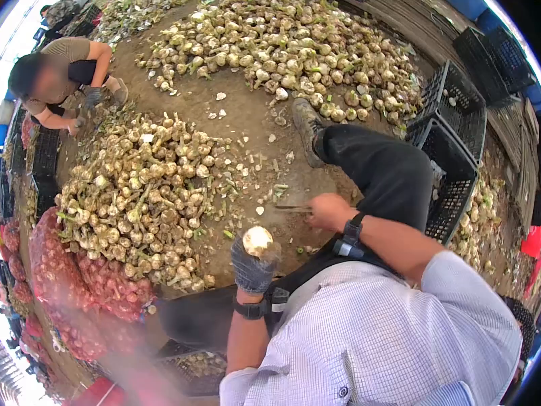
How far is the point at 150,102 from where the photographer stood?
0.796 m

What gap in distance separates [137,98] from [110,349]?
1274mm

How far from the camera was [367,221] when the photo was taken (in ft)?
1.267

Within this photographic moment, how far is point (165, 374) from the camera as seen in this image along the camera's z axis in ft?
2.132

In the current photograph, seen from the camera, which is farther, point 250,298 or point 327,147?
point 327,147

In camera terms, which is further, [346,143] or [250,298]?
[346,143]

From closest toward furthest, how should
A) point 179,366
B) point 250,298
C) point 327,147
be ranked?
1. point 250,298
2. point 327,147
3. point 179,366

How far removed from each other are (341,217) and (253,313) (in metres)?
0.259

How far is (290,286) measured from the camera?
1.390 ft

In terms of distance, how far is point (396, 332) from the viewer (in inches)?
6.96

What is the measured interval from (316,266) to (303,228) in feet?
1.026

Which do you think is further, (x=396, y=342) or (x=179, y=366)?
(x=179, y=366)

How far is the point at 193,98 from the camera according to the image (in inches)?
30.49

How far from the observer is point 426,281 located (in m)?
0.251

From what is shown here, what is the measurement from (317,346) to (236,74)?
0.920m

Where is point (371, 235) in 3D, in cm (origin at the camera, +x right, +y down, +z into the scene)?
(20.2, 6.3, 37.7)

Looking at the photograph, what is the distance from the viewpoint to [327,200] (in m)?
0.449

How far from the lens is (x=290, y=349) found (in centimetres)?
24.7

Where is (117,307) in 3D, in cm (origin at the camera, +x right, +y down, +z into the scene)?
(-60.1, 41.2, 57.7)

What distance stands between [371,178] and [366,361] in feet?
1.215

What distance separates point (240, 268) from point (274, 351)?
15.3 cm

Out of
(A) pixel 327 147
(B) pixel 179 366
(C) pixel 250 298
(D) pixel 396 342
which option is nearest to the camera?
(D) pixel 396 342

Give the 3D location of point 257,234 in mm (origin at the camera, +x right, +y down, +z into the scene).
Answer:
(-20, 48, 316)
